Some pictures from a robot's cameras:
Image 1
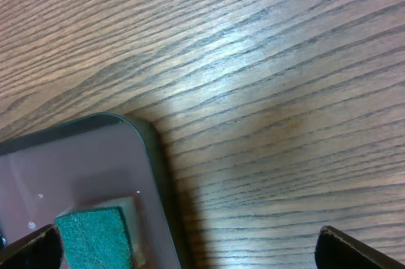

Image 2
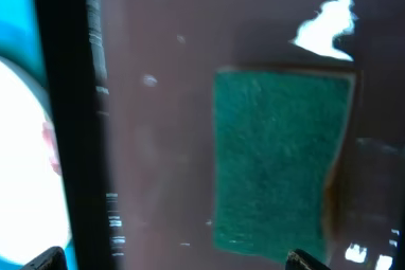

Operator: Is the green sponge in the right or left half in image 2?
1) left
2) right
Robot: 2
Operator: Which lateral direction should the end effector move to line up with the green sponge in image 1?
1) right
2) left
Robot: 2
